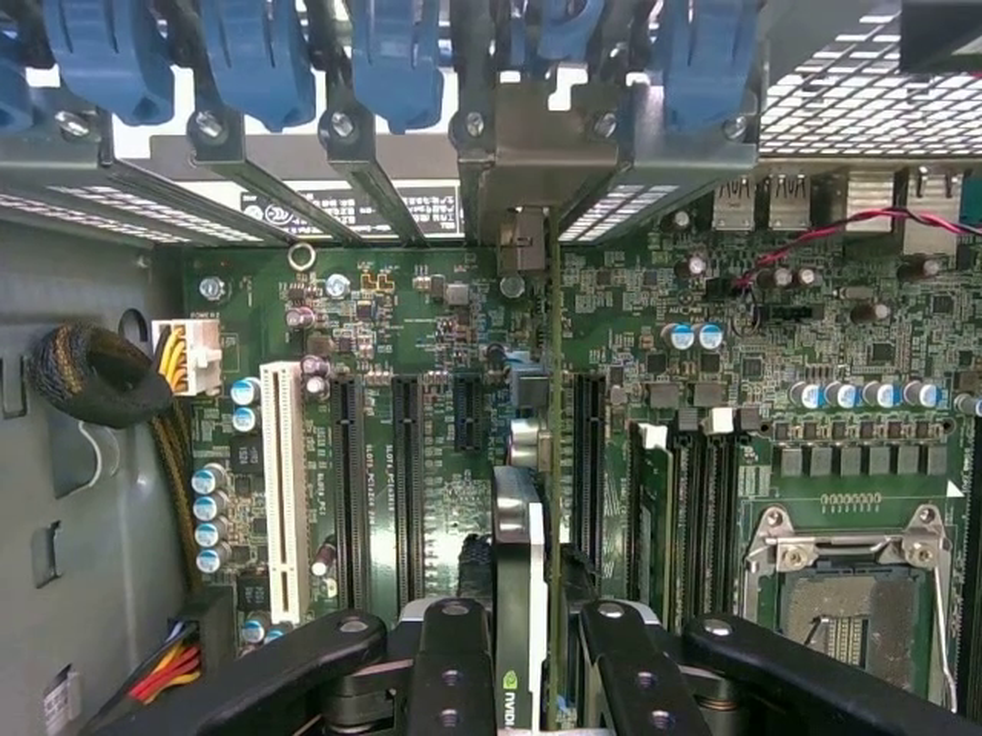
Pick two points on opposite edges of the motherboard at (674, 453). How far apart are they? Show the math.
True span ≈ 27.3 cm
Edge pixels: (193, 424), (971, 472)
Span in pixels = √((971 - 193)² + (472 - 424)²) = 779 px
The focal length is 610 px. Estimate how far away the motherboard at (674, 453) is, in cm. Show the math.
Distance = focal length × true span / span in pixels = 610 × 27.3 / 779 = 21.4 cm
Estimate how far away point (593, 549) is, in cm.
20.8
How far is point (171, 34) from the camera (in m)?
0.08
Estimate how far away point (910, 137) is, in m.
0.15
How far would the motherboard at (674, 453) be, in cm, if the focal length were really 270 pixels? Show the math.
Distance = focal length × true span / span in pixels = 270 × 27.3 / 779 = 9.5 cm
